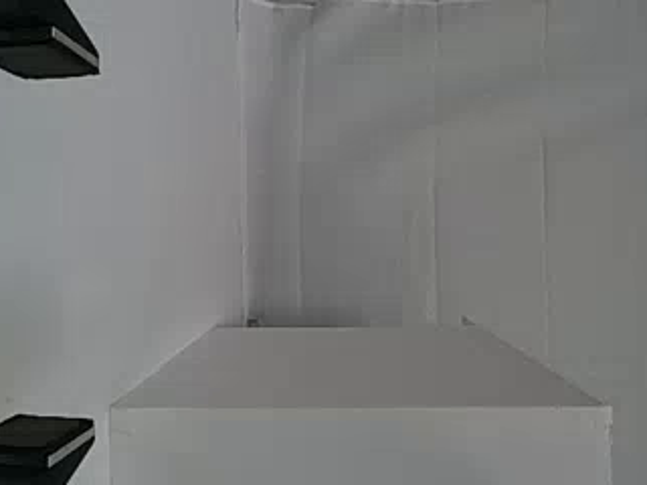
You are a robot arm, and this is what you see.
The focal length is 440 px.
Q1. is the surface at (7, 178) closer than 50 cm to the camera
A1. Yes

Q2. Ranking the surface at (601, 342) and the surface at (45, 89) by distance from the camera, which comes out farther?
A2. The surface at (601, 342)

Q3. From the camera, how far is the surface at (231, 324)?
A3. Approx. 78.5 cm

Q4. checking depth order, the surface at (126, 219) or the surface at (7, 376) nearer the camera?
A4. The surface at (7, 376)

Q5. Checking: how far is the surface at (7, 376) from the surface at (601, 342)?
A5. Approx. 103.9 cm

